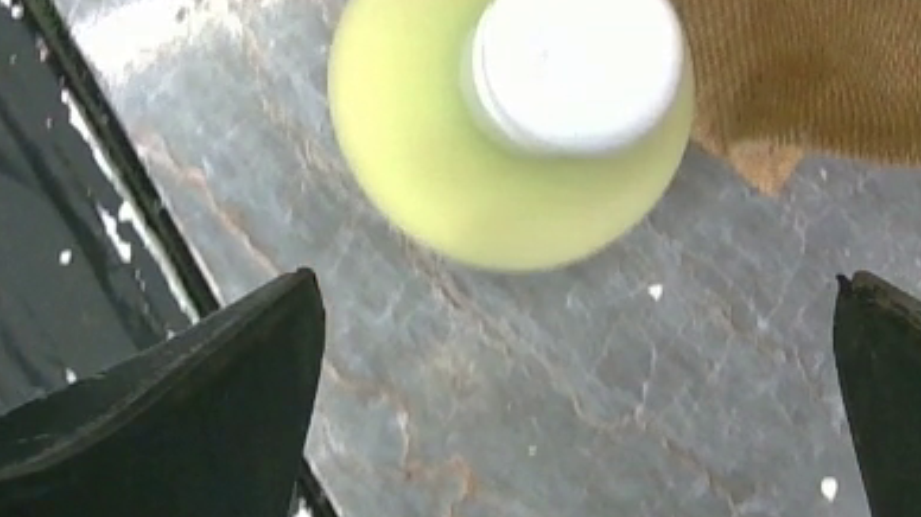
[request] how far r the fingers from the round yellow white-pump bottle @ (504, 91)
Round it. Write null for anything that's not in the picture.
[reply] That's about 0.04 meters.
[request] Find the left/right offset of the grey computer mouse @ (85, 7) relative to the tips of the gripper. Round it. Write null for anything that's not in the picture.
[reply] null
